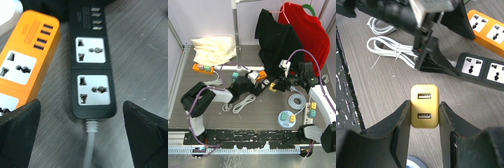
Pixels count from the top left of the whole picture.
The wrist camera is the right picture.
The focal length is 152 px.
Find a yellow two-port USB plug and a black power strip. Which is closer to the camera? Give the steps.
Yellow two-port USB plug: at (425, 104), depth ~ 13.5 cm
Black power strip: at (498, 75), depth ~ 28.6 cm
Compare the depths: 13.5 < 28.6
Closer: yellow two-port USB plug
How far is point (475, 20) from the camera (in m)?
0.32
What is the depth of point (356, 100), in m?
0.40
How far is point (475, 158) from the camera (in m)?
0.05
